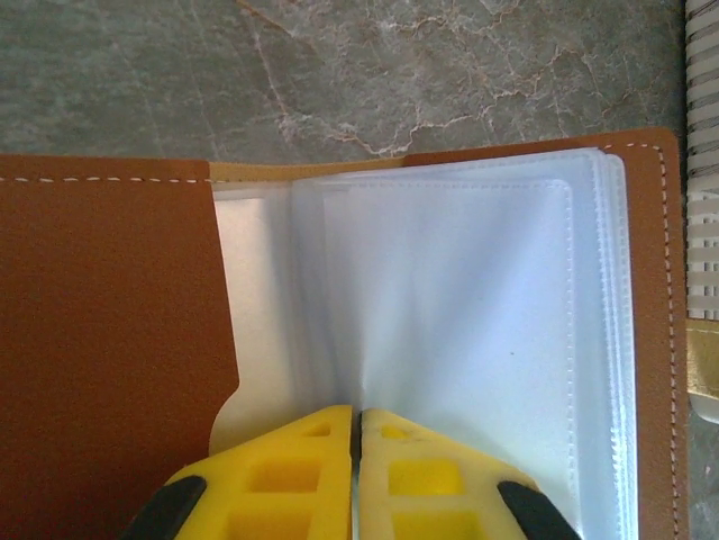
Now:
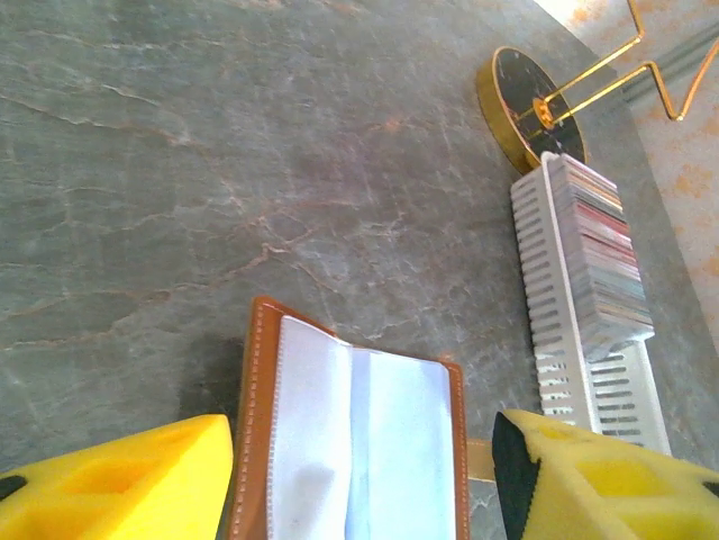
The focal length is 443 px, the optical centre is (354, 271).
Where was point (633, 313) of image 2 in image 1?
out of view
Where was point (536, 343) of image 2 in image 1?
[694, 172]
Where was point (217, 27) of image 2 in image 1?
out of view
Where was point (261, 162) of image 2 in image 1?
out of view
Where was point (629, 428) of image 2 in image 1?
out of view
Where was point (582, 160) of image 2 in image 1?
out of view
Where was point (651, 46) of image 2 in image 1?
out of view
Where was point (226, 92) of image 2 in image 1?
out of view
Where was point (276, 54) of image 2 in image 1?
out of view
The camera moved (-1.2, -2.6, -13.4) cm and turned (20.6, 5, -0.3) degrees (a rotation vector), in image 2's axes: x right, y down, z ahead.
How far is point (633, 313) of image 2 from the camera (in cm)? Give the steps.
Match in image 1: out of view, so can't triangulate
Depth by eye ≈ 32.7 cm
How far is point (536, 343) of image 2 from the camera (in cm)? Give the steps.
Match in image 1: (694, 172)
Lens distortion: small
With the camera's turn undone = (694, 172) rotated by (-20.6, -5, 0.3) degrees = (632, 336)
Disparity in x = 632 - 536 = 96 px
Pixels from centre = 632 - 354 = 278 px
Depth = (focal length * move right - pixels from centre * move ahead) / disparity = (443 * (-1.2) - 278 * (-13.4)) / 96 = (-531.6 - (-3725.2)) / 96 = 3193.6 / 96 = 33.3 cm
